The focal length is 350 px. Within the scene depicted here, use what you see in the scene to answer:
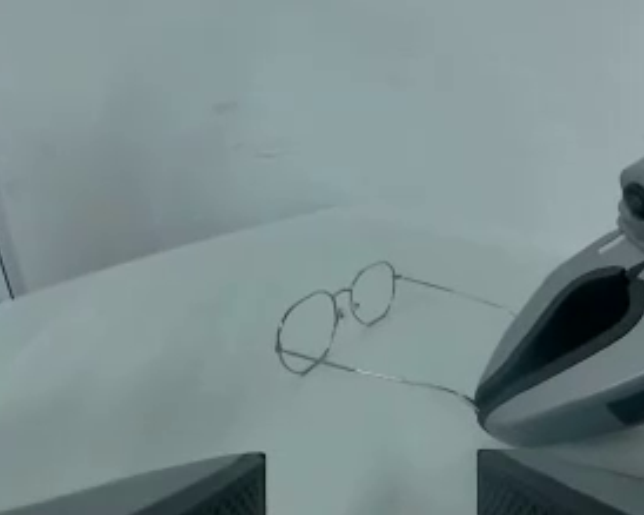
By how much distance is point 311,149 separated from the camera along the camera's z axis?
71.0 centimetres

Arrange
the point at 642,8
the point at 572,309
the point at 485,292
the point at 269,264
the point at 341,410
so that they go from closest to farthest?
the point at 572,309 → the point at 341,410 → the point at 485,292 → the point at 269,264 → the point at 642,8

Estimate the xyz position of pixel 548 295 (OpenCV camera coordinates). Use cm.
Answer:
(11.2, 1.8, 15.3)

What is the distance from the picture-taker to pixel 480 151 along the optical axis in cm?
67.3

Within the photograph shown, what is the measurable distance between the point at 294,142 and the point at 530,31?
537mm

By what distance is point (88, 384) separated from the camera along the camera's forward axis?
214 millimetres

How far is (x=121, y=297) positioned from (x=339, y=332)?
231 mm

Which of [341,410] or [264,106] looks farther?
[264,106]

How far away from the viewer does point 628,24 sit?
523mm

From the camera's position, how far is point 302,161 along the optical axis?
0.719 metres

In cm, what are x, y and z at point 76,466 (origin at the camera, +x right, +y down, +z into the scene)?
(-12.8, 10.1, 15.0)

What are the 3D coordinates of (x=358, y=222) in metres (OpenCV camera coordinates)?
(0.058, -0.058, 0.573)

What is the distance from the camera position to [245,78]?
0.676 m

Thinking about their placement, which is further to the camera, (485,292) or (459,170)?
(459,170)

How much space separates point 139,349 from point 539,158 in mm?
777

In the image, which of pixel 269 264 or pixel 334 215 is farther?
pixel 334 215

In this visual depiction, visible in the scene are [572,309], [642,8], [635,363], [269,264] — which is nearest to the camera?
[635,363]

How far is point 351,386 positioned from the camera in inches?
8.00

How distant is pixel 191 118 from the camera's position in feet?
2.317

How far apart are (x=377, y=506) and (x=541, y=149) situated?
2.522ft

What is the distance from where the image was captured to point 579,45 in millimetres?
571

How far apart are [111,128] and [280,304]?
65.5 cm

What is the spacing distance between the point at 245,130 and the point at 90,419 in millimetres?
632
